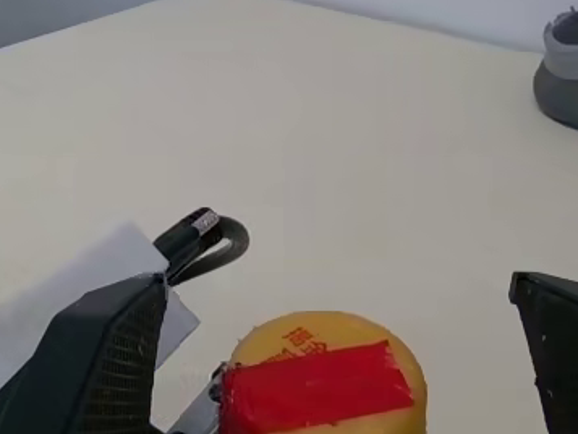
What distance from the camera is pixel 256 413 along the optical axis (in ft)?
0.27

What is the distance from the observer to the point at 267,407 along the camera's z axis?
0.268 ft

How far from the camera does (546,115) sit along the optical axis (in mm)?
556

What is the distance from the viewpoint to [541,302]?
0.09m

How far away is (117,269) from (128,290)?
0.06 meters

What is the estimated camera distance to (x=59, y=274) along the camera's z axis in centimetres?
13.3

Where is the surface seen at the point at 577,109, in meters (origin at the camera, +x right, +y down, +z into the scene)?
(0.229, -0.085, 0.513)

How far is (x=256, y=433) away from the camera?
0.08 meters

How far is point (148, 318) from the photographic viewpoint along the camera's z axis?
8.6 cm

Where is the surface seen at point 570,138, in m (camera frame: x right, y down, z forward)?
(0.228, -0.063, 0.523)

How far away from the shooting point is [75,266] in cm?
13.7

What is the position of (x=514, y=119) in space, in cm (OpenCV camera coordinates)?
(19.2, -8.3, 55.2)

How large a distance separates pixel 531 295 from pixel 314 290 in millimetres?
272

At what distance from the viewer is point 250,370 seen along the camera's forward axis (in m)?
0.09
